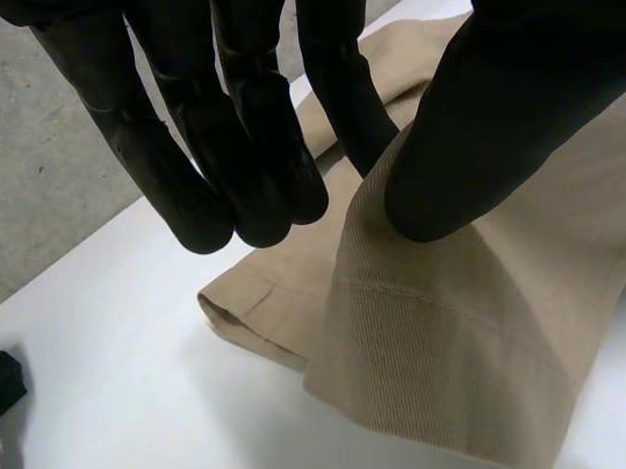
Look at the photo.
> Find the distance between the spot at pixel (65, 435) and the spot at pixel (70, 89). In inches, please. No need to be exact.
~17 inches
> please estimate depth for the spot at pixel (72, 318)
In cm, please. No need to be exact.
I'd estimate 41 centimetres.
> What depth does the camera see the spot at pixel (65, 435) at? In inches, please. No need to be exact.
11 inches from the camera.
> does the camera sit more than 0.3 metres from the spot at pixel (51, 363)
yes
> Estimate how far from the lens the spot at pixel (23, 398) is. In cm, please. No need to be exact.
33 centimetres.
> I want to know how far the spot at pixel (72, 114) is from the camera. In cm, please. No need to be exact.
That's 57 centimetres.
